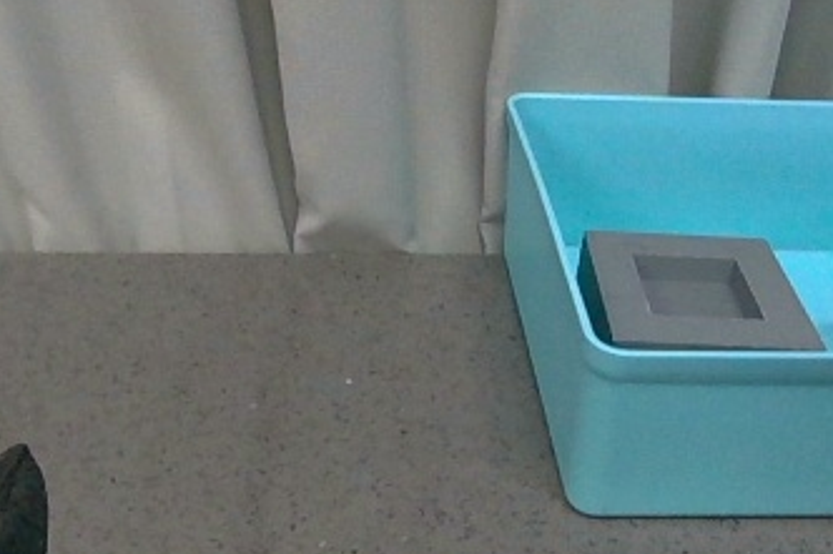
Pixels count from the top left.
required lateral move for the blue box seen at <656, 432> - right
the blue box seen at <656, 432> forward offset from the gripper tips along the gripper's pointing direction - 25 cm
